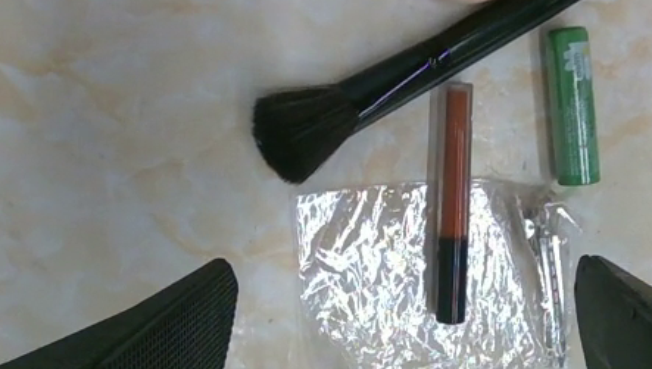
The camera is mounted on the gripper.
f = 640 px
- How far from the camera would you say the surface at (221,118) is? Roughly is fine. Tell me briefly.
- The surface at (221,118) appears at a camera distance of 26 cm.
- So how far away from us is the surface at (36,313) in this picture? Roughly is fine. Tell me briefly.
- From the lens, the surface at (36,313) is about 26 cm away.
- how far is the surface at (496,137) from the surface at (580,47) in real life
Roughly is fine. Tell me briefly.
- Straight-line distance, the surface at (580,47) to the surface at (496,137): 5 cm.
